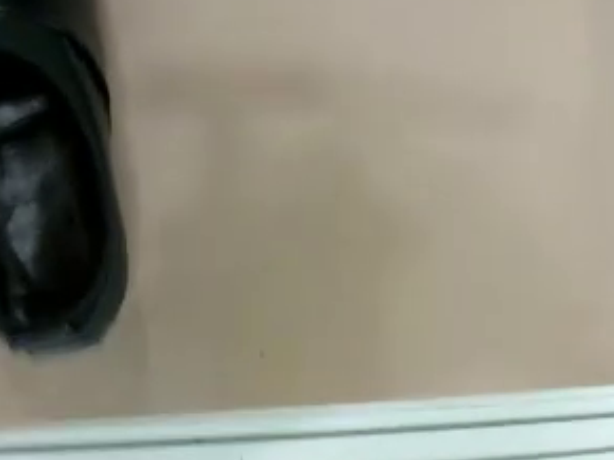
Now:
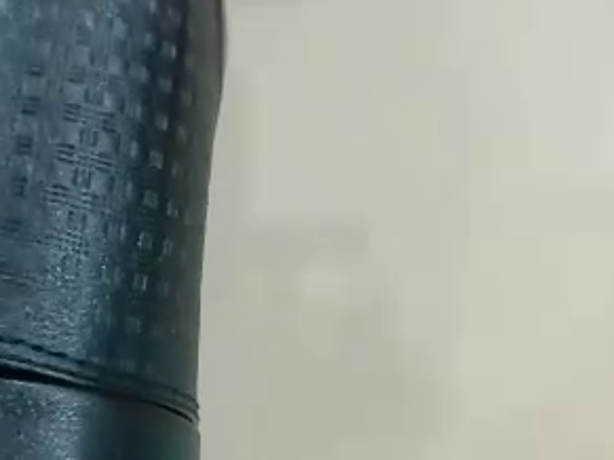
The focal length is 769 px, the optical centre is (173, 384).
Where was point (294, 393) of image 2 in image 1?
out of view
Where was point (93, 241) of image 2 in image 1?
moved
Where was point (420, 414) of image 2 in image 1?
hidden
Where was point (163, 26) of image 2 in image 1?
moved
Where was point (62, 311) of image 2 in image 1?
moved
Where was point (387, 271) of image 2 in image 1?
hidden
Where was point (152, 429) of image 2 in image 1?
on the gripper
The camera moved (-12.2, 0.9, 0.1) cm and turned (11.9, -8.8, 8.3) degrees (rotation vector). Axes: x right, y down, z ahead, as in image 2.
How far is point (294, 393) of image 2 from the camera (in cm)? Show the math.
In image 1: out of view, so can't triangulate
Depth by eye ≈ 37.5 cm
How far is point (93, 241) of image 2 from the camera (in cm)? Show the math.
In image 1: it moved, so can't triangulate
Depth by eye ≈ 10.1 cm
